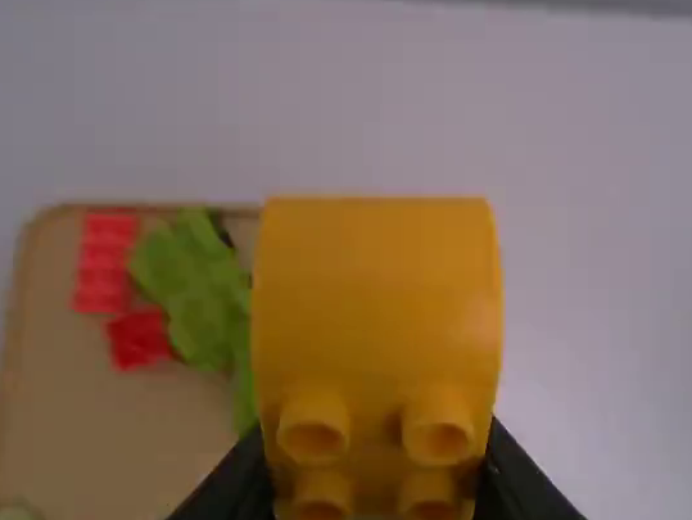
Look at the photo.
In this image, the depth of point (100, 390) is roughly 32 centimeters.
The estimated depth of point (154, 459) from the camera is 32 centimeters.
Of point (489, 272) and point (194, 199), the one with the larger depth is point (194, 199).
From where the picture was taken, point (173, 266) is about 31 centimeters away.
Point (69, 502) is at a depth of 31 centimeters.
